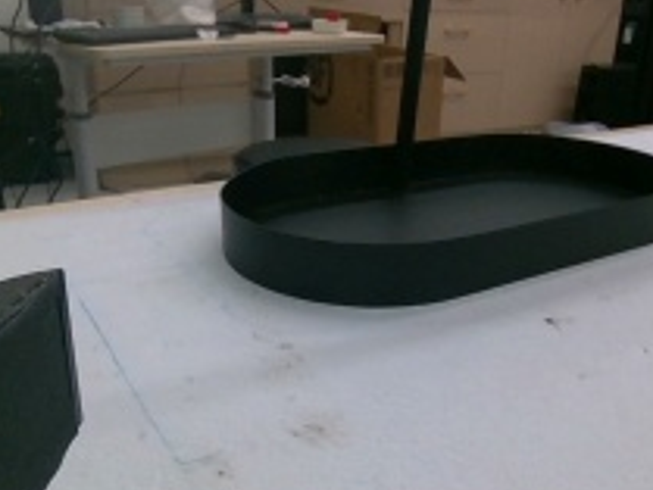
**Which of the tray located at (451, 216) and point (298, 379) is at the front, depth-wise?**
point (298, 379)

**Which of point (529, 291) and point (538, 14) is at the front, depth-wise?**
point (529, 291)

**Which of point (520, 120) and point (267, 235) is at the front, depth-wise?**
point (267, 235)

**Which of point (260, 263) and point (57, 173) is at the front, depth-wise?**
point (260, 263)

**Roughly how far is the tray located at (451, 216) from point (298, 379) in the actual scene?**
roughly 204mm

**Measure point (529, 291) to point (267, 235), straight line.**
roughly 126mm

